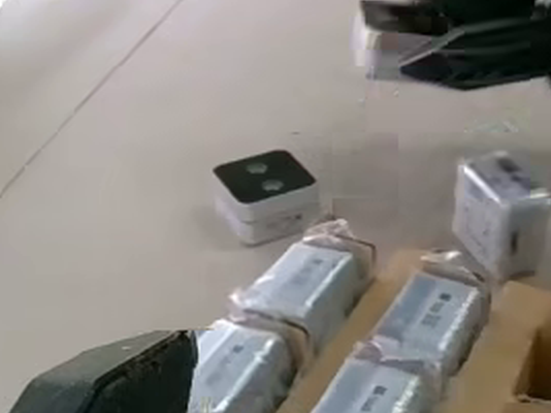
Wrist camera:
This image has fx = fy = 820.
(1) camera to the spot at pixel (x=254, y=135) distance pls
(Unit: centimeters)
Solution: The spot at pixel (x=254, y=135) sits about 45.2cm away.
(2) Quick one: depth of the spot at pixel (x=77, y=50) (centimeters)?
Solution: The spot at pixel (x=77, y=50) sits about 55.7cm away.
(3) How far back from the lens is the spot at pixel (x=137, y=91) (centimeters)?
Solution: The spot at pixel (x=137, y=91) sits about 50.6cm away.
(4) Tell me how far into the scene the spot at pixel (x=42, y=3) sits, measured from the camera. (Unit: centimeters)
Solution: Maybe 63.6cm.
